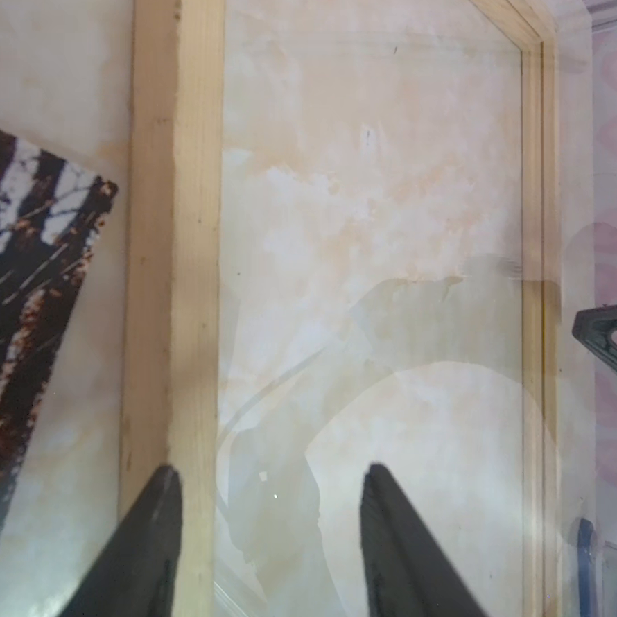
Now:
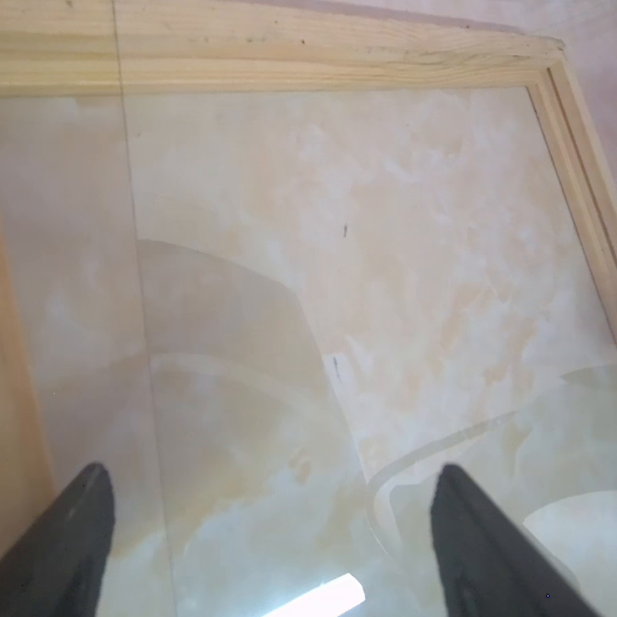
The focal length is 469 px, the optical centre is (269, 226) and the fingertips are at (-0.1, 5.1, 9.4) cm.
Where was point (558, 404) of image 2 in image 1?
[481, 277]
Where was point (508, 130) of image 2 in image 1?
[503, 72]
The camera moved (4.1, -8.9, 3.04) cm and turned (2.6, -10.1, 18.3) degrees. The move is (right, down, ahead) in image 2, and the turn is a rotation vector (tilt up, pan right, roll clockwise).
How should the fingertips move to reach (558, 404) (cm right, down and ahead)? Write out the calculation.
Match in image 1: (481, 277)
Lens distortion: small
With the camera's turn undone = (481, 277) rotated by (-2.6, 10.1, -18.3) degrees = (600, 214)
Disparity in y = 214 − 404 = -190 px
Pixels from centre = 214 − 226 = -12 px
Depth = (focal length × move down − pixels from centre × move ahead) ÷ disparity = (469 × (-8.9) − (-12) × 3.04) ÷ (-190) = (-4174.1 − (-36.48)) ÷ (-190) = -4137.62 ÷ (-190) = 21.8 cm
Right of the camera ≈ 13.5 cm
Down from the camera ≈ 7.7 cm
Offset = (right, down, depth) − fingertips = (13.5, 7.7, 21.8) − (-0.1, 5.1, 9.4) = (13.6, 2.6, 12.4) cm
Is that point where the fingertips would close? no
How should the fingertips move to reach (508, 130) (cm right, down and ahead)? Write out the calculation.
Match in image 1: (503, 72)
Lens distortion: small
With the camera's turn undone = (503, 72) rotated by (-2.6, 10.1, -18.3) degrees = (545, -4)
Disparity in y = -4 − 130 = -134 px
Pixels from centre = -4 − 226 = -230 px
Depth = (focal length × move down − pixels from centre × move ahead) ÷ disparity = (469 × (-8.9) − (-230) × 3.04) ÷ (-134) = (-4174.1 − (-699.2)) ÷ (-134) = -3474.9 ÷ (-134) = 25.9 cm
Right of the camera ≈ 13.3 cm
Down from the camera ≈ -5.0 cm
Offset = (right, down, depth) − fingertips = (13.3, -5.0, 25.9) − (-0.1, 5.1, 9.4) = (13.4, -10.1, 16.5) cm
Is that point where the fingertips would close? no
